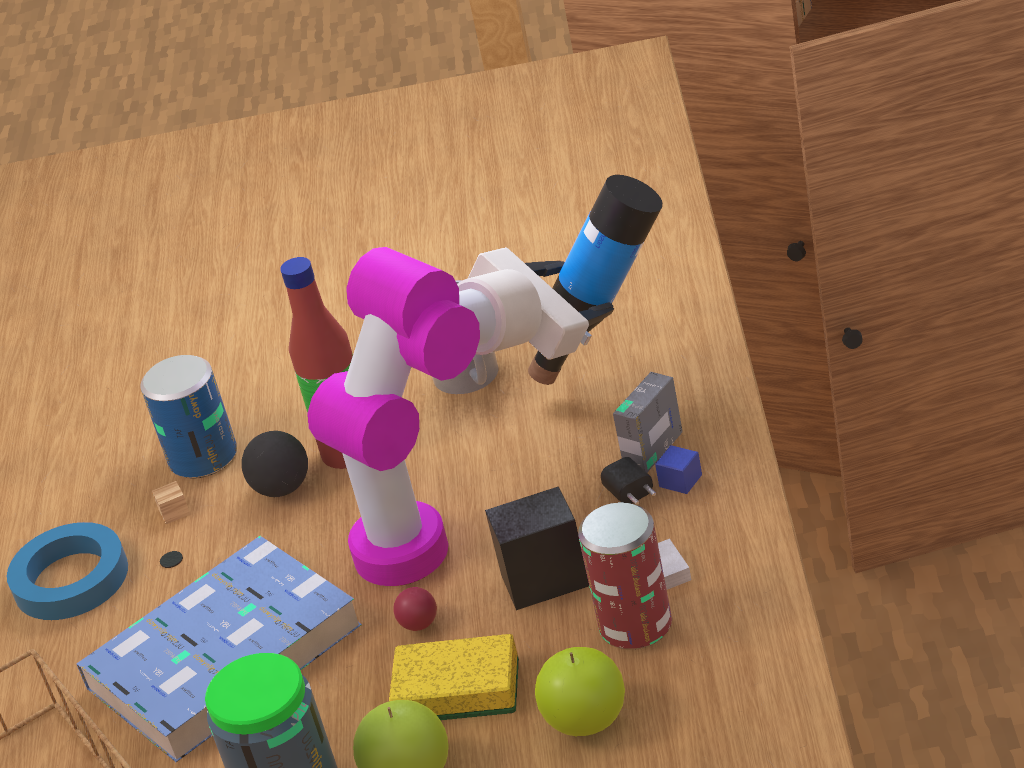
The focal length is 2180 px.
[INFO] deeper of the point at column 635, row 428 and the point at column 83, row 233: the point at column 83, row 233
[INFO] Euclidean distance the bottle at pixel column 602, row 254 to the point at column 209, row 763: 61 cm
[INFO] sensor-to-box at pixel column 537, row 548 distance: 196 cm
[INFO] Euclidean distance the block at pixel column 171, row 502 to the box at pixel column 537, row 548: 43 cm
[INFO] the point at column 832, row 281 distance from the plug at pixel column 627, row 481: 92 cm
